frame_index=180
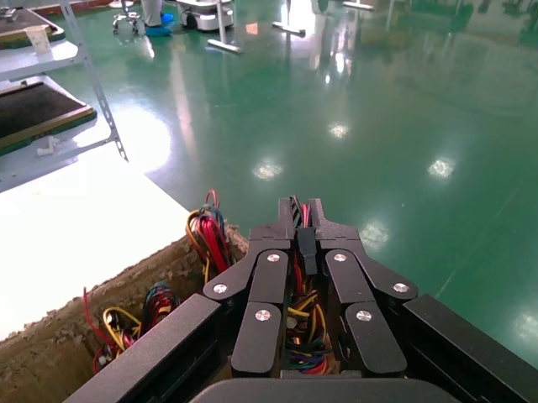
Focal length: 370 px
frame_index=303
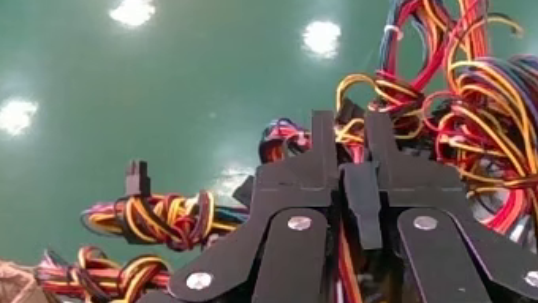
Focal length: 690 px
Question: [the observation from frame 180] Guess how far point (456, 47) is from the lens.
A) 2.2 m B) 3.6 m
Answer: B

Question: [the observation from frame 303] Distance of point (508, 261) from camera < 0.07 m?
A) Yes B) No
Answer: B

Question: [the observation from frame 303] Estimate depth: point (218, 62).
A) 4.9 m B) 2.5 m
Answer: B

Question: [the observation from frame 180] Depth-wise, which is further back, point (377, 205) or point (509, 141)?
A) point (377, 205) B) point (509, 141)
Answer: B

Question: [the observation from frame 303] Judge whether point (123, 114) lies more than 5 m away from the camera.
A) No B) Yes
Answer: A

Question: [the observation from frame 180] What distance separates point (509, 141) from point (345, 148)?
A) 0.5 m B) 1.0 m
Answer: B

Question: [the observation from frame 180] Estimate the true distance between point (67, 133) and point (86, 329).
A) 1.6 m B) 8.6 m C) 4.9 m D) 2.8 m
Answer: A

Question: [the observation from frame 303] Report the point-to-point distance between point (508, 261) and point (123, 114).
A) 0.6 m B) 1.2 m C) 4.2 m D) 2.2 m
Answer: D

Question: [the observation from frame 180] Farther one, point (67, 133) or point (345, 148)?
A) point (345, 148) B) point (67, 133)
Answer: A

